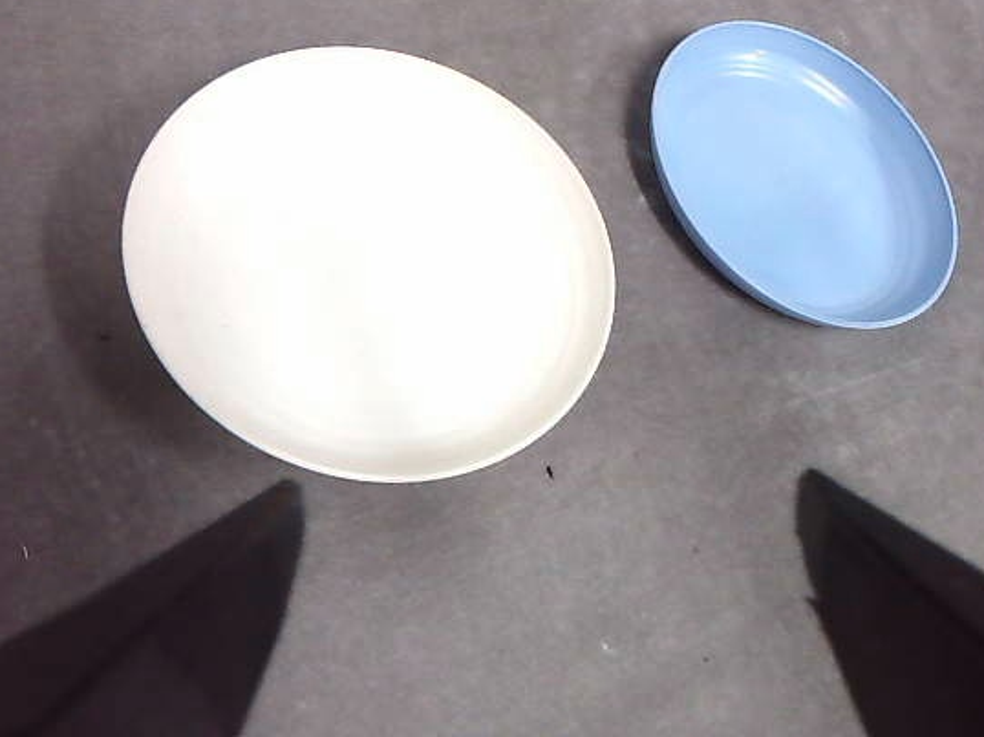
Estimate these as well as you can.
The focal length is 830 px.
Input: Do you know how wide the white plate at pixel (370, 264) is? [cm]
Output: roughly 20.0 centimetres
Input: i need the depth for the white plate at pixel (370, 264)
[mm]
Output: roughly 370 millimetres
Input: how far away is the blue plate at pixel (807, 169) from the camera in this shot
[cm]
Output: roughly 50.3 centimetres
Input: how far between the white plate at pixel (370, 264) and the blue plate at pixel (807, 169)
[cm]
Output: roughly 27.8 centimetres
